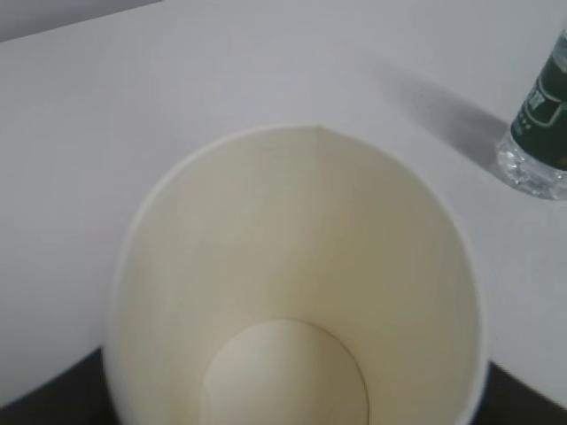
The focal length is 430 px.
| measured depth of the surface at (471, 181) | 28cm |
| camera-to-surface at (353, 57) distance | 37cm |
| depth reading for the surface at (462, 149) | 30cm |
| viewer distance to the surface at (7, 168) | 26cm |
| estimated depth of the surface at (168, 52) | 36cm |
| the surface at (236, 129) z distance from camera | 30cm |
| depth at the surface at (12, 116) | 29cm |
